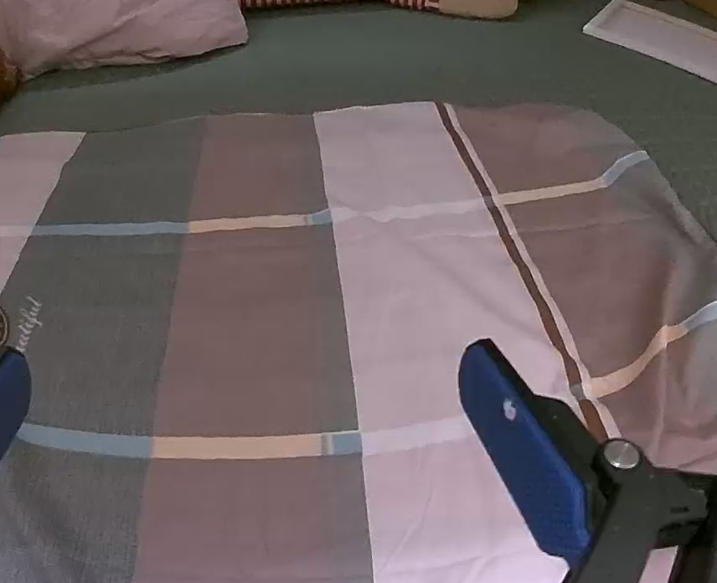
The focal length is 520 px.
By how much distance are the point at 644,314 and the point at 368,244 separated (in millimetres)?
235

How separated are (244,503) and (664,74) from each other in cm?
89.5

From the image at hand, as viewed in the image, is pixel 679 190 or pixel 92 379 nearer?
pixel 92 379

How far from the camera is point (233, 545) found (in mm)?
248

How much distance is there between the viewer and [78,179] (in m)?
0.466

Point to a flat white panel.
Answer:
(699, 56)

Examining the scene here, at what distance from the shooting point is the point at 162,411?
0.988 ft

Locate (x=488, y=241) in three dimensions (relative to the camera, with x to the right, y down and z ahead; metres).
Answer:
(0.110, -0.039, 0.425)

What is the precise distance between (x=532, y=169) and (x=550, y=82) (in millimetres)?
257

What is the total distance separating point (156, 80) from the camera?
639mm

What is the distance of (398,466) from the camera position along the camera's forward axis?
0.289 m

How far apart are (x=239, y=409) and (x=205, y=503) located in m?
0.066

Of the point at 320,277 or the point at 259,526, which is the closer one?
the point at 259,526

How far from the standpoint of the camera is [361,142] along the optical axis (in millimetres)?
526

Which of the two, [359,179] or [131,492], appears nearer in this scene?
[131,492]

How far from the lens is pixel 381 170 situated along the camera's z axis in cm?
49.1

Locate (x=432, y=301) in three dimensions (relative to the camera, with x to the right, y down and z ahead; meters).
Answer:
(0.055, 0.008, 0.377)

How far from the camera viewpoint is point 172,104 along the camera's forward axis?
58.4 cm
